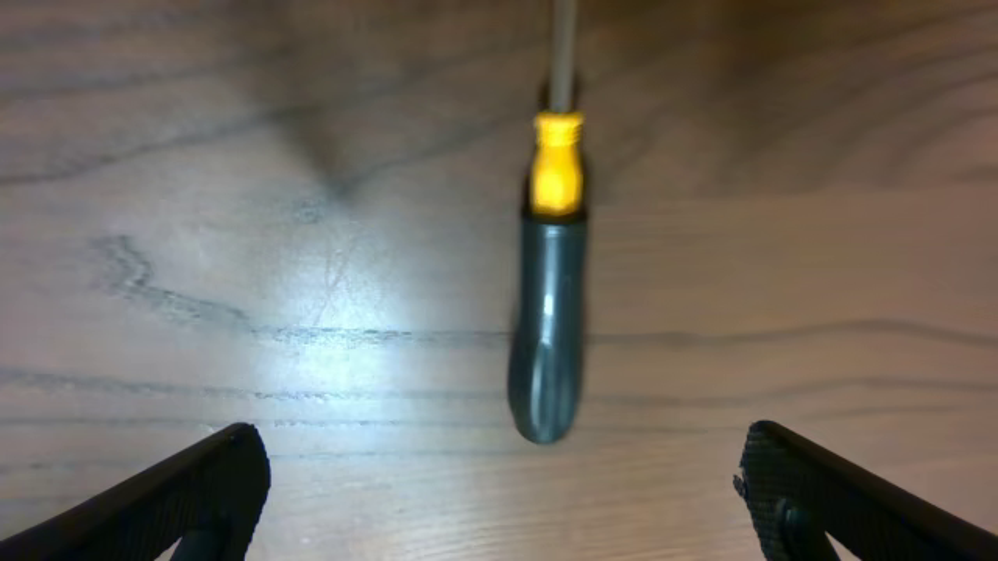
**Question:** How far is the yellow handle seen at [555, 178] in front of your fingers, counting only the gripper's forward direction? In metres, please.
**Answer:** 0.046 metres.

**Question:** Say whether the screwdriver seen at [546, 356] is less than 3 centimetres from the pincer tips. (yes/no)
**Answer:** No.

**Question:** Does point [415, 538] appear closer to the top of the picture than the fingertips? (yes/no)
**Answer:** No.

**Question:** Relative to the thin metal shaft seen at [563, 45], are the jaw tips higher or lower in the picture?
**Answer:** The jaw tips are lower in the picture.

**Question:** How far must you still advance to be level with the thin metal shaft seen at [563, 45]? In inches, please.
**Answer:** 2.2 inches forward.

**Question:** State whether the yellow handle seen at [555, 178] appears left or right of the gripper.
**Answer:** It's right for the yellow handle seen at [555, 178].

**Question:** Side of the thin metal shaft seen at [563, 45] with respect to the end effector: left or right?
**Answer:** I'm going with right.

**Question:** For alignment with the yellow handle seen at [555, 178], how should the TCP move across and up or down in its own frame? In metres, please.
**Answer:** You'd move 0.014 metres right and 0.043 metres up.

